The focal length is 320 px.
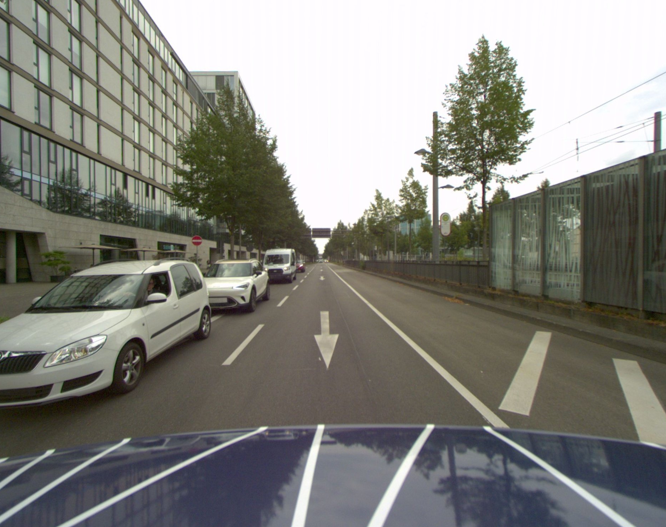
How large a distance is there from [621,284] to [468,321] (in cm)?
306

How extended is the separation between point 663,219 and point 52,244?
2997 centimetres

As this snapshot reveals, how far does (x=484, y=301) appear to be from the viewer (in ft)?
34.2

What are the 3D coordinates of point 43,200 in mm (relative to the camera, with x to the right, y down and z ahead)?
(-20261, -4379, 21919)

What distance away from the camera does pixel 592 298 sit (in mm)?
6581

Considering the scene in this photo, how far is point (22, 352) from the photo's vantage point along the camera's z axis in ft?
10.4

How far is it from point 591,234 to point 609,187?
924mm

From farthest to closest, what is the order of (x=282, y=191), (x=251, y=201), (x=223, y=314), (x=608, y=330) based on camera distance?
(x=282, y=191) → (x=251, y=201) → (x=223, y=314) → (x=608, y=330)

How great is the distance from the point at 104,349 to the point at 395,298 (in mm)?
10934

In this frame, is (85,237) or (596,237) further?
(85,237)

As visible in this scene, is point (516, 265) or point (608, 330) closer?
point (608, 330)

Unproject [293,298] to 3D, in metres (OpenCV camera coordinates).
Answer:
(-1.68, 1.48, 13.54)

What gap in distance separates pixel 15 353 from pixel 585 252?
29.6 ft

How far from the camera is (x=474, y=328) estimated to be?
24.6 feet

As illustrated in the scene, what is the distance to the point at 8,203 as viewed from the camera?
61.9 ft

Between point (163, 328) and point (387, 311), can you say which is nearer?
point (163, 328)

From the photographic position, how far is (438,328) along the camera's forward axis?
24.6ft

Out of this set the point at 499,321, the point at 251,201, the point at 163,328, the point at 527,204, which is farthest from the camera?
the point at 251,201

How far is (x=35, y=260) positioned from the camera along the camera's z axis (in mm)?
22238

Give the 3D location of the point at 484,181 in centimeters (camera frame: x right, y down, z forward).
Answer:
(529, -285, 1147)

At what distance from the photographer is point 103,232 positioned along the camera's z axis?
2739 cm

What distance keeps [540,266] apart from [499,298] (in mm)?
1884

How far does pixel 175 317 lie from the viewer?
16.6 feet
